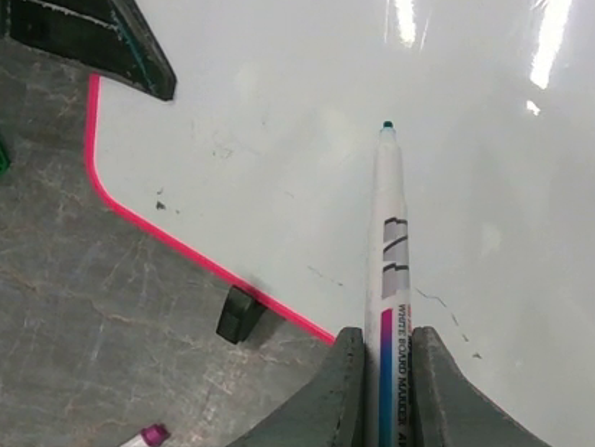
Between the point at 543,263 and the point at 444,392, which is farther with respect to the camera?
the point at 543,263

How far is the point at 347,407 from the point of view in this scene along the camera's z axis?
94 millimetres

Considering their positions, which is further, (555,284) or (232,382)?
(232,382)

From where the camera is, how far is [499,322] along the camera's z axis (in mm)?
262

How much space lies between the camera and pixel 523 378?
26.4 centimetres

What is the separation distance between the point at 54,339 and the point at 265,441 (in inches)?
12.34

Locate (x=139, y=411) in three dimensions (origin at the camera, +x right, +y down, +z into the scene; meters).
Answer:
(-0.083, 0.101, 0.343)

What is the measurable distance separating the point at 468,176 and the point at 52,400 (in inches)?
9.98

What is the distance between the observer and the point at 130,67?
0.31m

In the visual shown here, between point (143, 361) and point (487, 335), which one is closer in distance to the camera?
point (487, 335)

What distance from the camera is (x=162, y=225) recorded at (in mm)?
346

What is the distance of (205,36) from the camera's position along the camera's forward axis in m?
0.29

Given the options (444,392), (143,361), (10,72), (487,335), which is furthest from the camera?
(10,72)

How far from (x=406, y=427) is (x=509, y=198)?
0.16m

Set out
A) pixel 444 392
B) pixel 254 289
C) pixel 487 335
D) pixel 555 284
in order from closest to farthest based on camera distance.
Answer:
pixel 444 392
pixel 555 284
pixel 487 335
pixel 254 289

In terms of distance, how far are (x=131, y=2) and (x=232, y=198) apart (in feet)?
0.32

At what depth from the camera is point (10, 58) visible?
428 millimetres

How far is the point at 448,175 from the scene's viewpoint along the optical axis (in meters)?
0.26

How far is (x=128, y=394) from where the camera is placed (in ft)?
1.14

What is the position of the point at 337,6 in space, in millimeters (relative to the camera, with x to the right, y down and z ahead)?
(17, -87, 256)

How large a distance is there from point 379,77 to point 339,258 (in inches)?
3.44

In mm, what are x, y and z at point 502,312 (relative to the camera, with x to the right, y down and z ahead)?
(89, 39, 260)

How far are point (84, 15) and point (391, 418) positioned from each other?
0.26 metres
